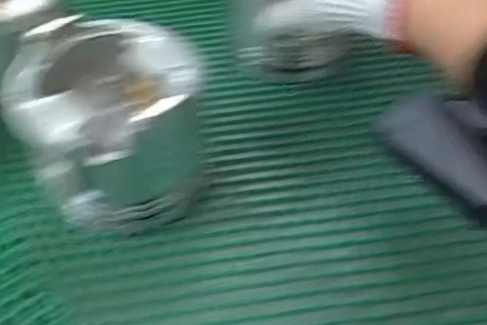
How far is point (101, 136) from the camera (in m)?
0.294
